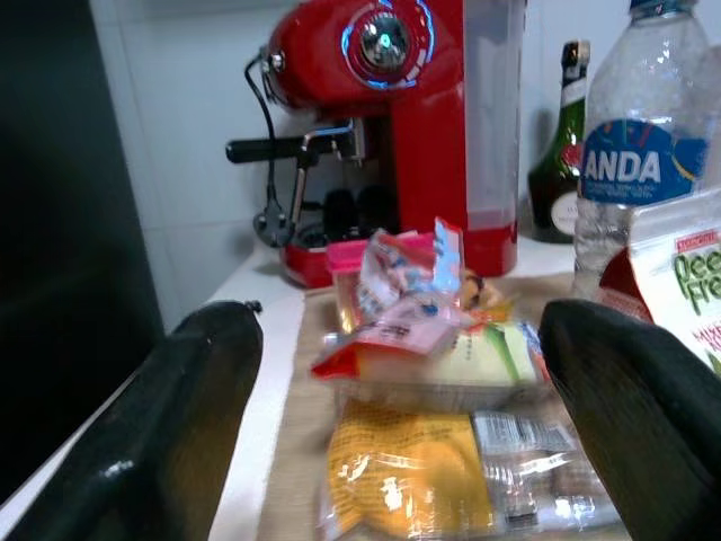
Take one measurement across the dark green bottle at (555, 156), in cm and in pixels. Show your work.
Physical size ≈ 22.7 cm
Edge pixels: (546, 240), (569, 42)
Apparent size = √((569 - 546)² + (240 - 42)²) = 199 px
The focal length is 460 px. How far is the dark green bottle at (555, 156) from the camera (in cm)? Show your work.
Distance = focal length · physical size / apparent size = 460 · 22.7 / 199 = 52.5 cm
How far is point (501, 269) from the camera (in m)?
0.454
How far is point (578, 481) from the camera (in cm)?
16.2
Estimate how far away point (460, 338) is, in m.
0.176
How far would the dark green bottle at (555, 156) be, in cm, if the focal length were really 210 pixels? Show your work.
Distance = focal length · physical size / apparent size = 210 · 22.7 / 199 = 24.0 cm
